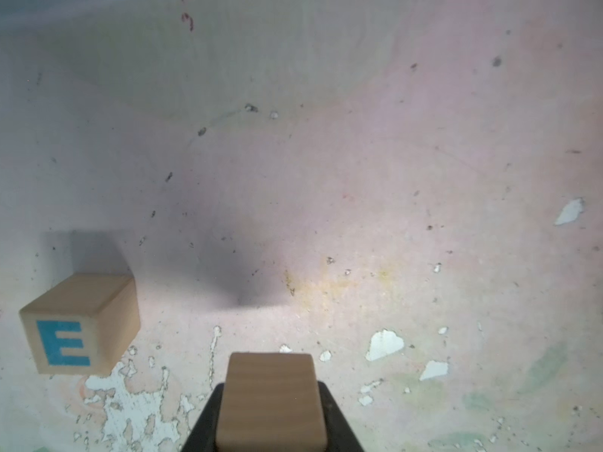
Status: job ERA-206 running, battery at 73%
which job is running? ERA-206
Distance, the spot at (149, 348) to the light-wood letter block at (271, 390) in centimeters? Leave out the unit. 8.4
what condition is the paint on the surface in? Chipped and worn
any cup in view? No, there's no cup in view.
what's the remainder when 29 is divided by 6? The remainder is 5.
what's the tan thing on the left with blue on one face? A wooden letter block
